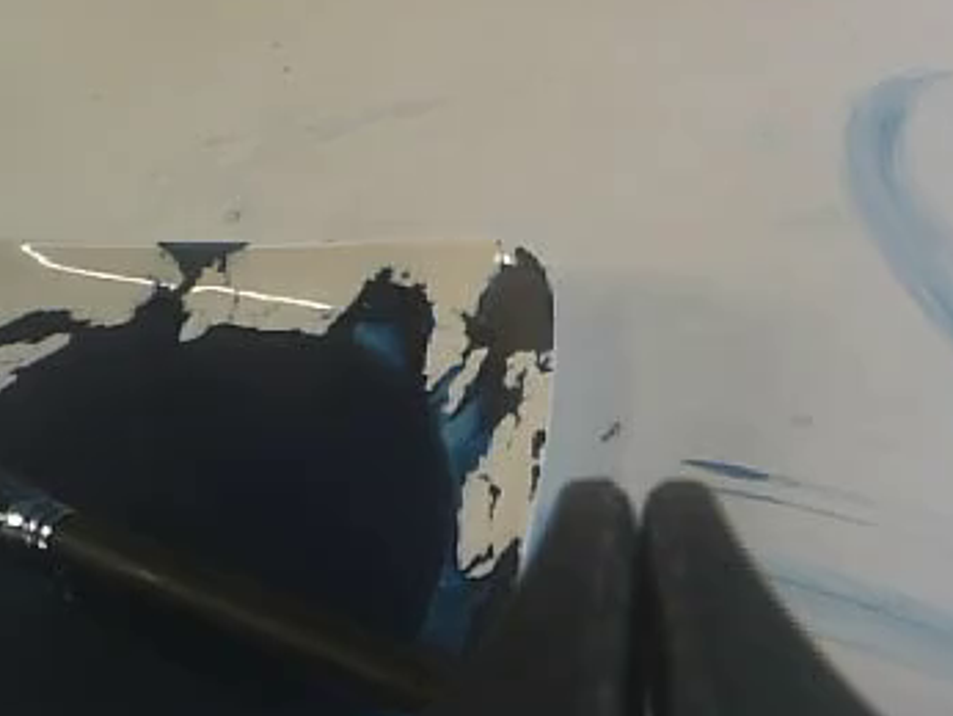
In the gripper's forward direction, the gap from the tips to the brush at (144, 574) measures sixteen centimetres.
With respect to the gripper tips, the lateral displacement of the brush at (144, 574) is eleven centimetres to the left.
